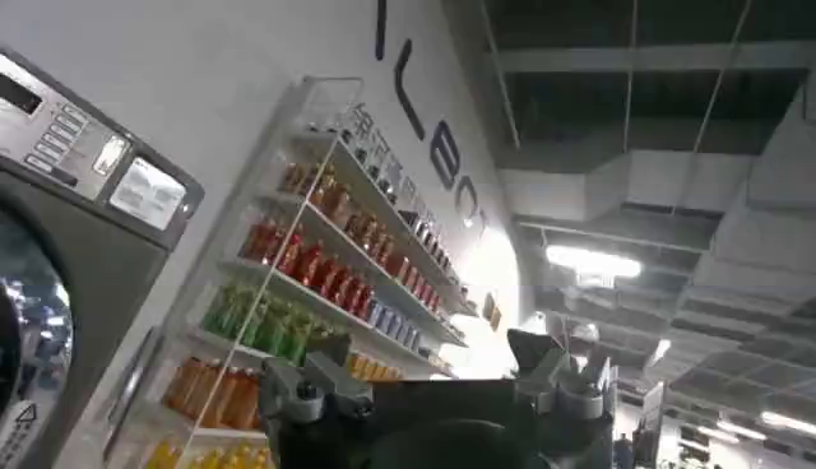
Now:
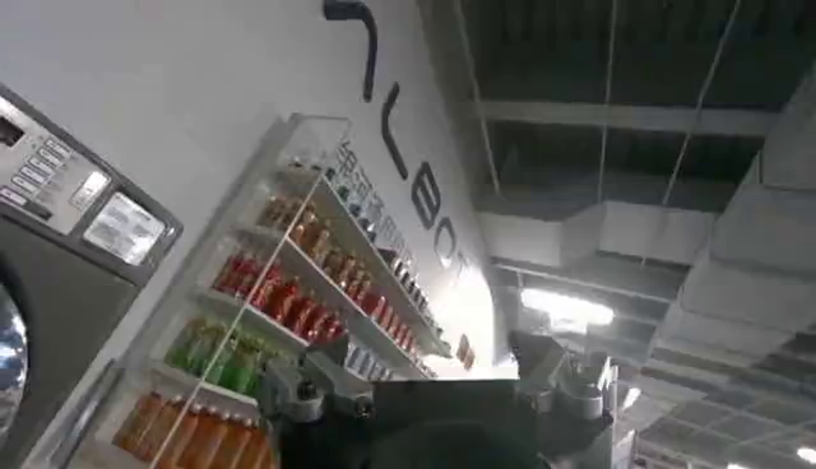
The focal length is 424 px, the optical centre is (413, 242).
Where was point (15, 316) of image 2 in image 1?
[56, 282]
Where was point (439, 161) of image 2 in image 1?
[456, 118]
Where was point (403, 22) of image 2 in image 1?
out of view
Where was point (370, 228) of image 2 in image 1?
[390, 190]
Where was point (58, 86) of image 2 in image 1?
[72, 61]
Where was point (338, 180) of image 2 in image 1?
[355, 142]
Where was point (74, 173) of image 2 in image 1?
[94, 139]
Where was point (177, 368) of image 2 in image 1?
[213, 333]
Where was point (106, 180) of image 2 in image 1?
[125, 145]
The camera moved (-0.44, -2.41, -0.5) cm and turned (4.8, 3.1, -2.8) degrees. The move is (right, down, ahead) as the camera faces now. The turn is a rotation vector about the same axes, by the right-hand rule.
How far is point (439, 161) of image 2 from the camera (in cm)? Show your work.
Same point in image 1: (456, 118)
Lens distortion: small
With the camera's turn undone = (456, 118) rotated by (-4.8, -3.1, 2.8) degrees = (437, 158)
Parallax in y = 158 - 161 = -3 px, too small to triangulate
Estimated depth ≈ 390.3 cm
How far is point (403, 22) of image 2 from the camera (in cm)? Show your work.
Same point in image 1: out of view, so can't triangulate
Estimated depth ≈ 292.8 cm
